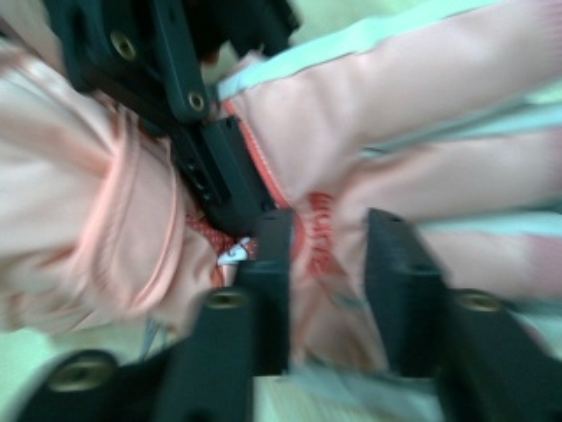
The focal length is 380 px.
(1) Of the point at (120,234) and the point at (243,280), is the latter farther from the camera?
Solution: Nope
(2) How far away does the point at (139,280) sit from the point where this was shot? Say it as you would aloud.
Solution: Four inches
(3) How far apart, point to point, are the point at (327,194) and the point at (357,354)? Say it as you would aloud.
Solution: Two inches
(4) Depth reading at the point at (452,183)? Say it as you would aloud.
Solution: Four inches
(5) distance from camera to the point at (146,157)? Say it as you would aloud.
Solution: Four inches
